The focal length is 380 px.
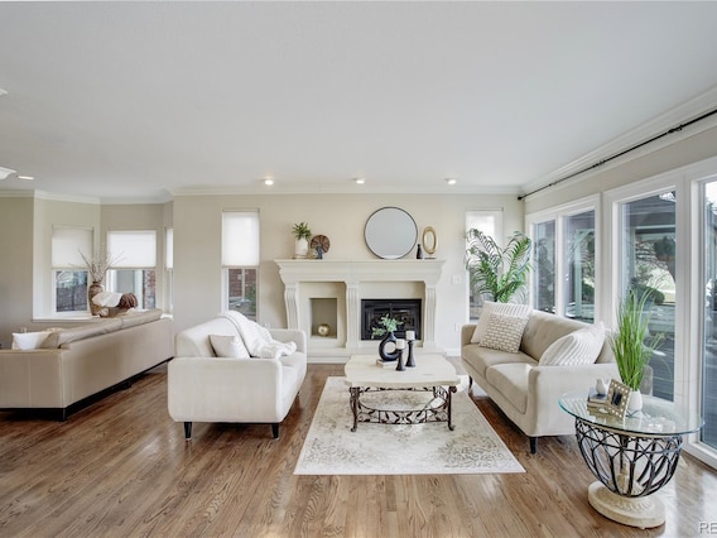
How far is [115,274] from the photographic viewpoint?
6.76 m

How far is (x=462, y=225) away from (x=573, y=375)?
3.40 meters

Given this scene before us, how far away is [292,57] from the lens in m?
2.14

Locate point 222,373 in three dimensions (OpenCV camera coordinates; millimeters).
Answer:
(-1035, 800, 2941)

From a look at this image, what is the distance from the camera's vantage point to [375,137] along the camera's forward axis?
3.46 m

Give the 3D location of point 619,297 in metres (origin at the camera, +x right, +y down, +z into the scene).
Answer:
(2.51, 0.27, 3.50)

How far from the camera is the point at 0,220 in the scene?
6118 millimetres

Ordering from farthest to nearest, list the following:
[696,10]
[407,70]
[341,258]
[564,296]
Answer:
1. [341,258]
2. [564,296]
3. [407,70]
4. [696,10]

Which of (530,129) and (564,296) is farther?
(564,296)

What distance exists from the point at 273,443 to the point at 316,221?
350 cm

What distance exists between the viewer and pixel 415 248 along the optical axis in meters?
5.68

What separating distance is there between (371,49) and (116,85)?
172 cm

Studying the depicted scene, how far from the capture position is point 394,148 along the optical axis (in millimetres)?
3784

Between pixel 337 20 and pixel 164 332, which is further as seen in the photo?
pixel 164 332

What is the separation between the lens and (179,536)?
1.98m

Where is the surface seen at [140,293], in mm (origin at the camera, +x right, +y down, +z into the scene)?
(-3754, 427, 6703)

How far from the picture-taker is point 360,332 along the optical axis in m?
5.74

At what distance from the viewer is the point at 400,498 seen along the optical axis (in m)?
2.23

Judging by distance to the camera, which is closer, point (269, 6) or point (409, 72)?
point (269, 6)

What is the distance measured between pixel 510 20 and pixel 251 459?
3.11 m

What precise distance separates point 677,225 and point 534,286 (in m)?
2.81

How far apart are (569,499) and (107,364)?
4.30m

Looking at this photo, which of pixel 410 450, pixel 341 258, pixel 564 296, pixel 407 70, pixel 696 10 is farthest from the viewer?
pixel 341 258
